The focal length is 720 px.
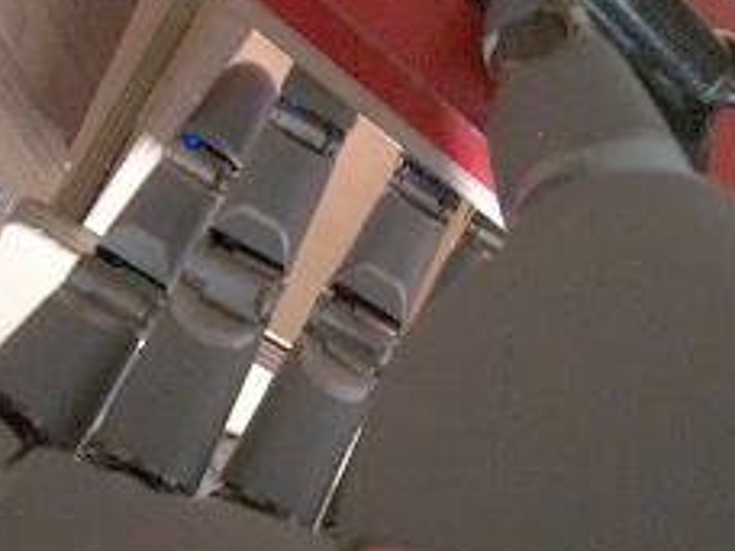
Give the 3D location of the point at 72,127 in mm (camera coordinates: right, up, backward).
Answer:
(-139, 63, -335)

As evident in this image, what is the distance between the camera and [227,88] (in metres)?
0.134

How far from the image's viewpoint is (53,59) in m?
0.301

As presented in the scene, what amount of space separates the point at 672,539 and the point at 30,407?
7.8 centimetres

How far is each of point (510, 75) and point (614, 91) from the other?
0.61 inches

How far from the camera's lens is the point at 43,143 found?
0.352 metres

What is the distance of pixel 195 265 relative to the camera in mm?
114

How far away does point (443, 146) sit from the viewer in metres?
0.122

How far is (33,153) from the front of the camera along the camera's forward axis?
36.1 centimetres

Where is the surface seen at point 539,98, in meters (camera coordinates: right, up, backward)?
(0.023, 0.022, -0.098)

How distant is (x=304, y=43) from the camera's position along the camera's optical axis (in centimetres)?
11.6

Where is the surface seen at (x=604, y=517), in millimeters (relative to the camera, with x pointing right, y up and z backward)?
(16, -16, -50)

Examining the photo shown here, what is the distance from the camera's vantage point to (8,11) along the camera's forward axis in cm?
28.8

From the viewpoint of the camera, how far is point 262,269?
0.118 meters
